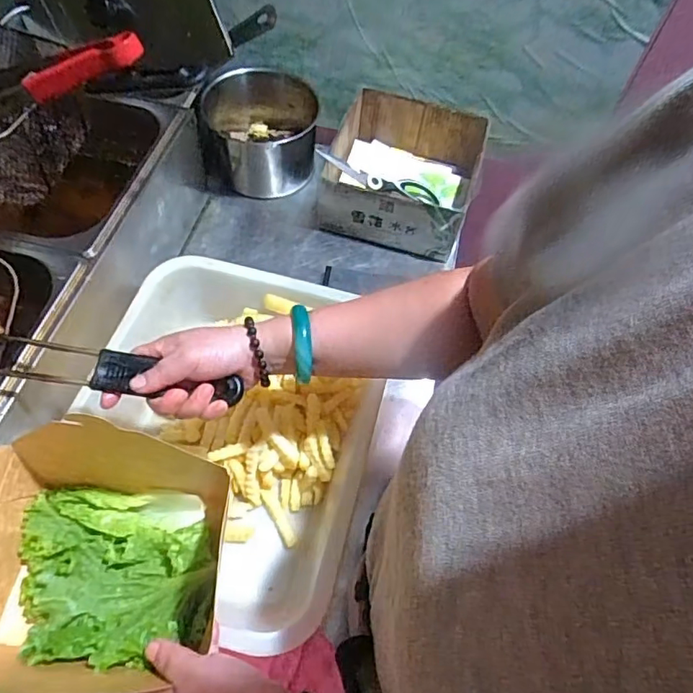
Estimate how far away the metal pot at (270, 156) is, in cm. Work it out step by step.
Opposite edges: (257, 67), (257, 199)
True span ≈ 20.8 cm
Apparent span = 199 - 67 = 132 px
Focal length ≈ 530 px
Depth = focal length * true span / apparent span = 530 * 20.8 / 132 = 83.5 cm
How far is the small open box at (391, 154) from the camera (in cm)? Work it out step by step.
Opposite edges: (328, 147), (476, 189)
True span ≈ 23.2 cm
Apparent span = sqrt((476 - 328)^2 + (189 - 147)^2) = 154 px
Depth = focal length * true span / apparent span = 530 * 23.2 / 154 = 79.8 cm
